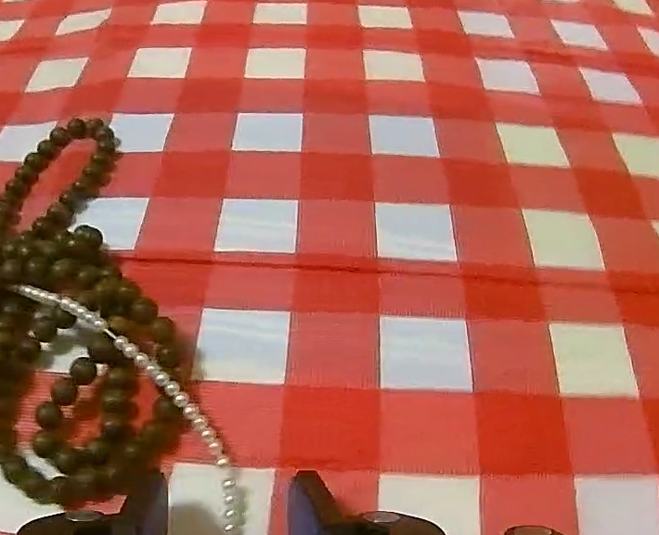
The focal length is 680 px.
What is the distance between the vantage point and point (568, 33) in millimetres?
353

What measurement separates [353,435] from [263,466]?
0.086ft

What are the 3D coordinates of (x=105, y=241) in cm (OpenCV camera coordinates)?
(-7.8, -1.0, 23.4)

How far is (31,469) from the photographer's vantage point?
17.0 centimetres

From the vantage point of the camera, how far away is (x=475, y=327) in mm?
213

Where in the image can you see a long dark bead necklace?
(51, 329)

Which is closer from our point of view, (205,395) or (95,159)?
(205,395)

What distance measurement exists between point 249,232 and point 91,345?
7.2 centimetres

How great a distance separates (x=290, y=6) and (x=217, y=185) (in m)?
0.155

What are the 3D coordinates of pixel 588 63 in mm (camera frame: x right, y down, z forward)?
(136, -105, 331)

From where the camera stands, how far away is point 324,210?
0.811 feet

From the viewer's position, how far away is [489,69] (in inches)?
12.59

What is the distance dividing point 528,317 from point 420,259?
4.1 cm

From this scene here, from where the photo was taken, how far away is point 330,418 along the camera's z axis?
0.189 metres

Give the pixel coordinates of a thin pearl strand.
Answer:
(200, 422)

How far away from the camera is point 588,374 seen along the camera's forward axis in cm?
20.2

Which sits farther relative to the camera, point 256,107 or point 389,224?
point 256,107

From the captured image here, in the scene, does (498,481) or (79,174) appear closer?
(498,481)

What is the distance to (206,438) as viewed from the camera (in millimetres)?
181
